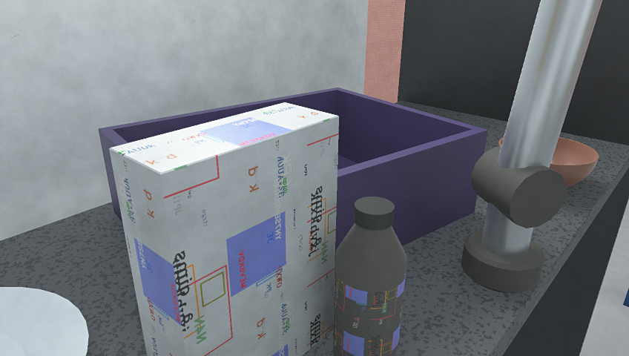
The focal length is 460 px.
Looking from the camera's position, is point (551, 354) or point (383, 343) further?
point (551, 354)

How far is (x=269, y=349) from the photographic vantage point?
362mm

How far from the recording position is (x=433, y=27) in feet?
3.583

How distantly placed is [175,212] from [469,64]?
0.955 meters

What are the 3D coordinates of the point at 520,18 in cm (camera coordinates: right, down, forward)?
(42.8, -33.2, 96.2)

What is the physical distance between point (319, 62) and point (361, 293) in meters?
0.864

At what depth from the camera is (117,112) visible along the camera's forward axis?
0.778m

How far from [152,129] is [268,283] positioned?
366 mm

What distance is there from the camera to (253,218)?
307 mm

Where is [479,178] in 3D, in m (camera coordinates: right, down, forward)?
(0.172, 0.000, 0.481)

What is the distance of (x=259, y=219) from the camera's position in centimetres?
31.1

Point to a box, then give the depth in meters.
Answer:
[233, 232], 0.297 meters

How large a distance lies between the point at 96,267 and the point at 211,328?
27.7cm

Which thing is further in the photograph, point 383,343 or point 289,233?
point 383,343

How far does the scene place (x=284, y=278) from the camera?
0.351 meters

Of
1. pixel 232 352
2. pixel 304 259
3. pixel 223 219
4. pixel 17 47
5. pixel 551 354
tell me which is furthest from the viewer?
pixel 551 354

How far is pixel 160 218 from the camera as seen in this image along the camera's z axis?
260 mm

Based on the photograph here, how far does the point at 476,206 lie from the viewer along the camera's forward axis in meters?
0.661

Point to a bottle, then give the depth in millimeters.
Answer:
(369,283), 343 millimeters
